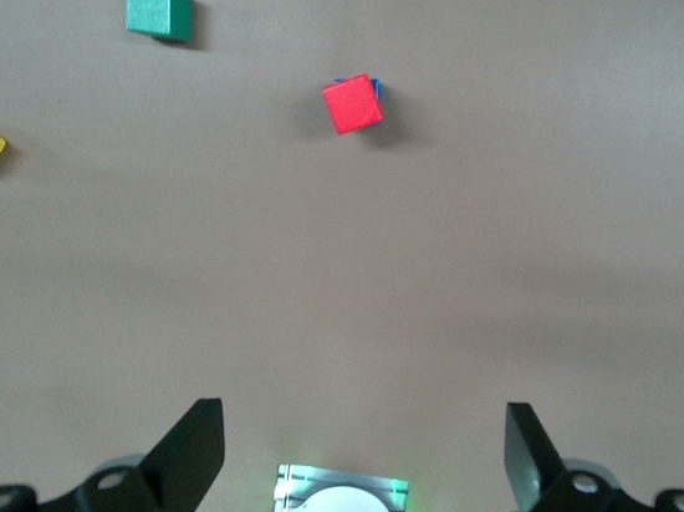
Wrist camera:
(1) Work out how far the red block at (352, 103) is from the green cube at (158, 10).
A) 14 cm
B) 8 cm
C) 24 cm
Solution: C
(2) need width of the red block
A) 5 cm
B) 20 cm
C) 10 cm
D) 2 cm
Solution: A
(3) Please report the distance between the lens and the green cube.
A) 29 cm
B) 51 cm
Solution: B
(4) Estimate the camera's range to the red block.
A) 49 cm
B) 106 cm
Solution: A
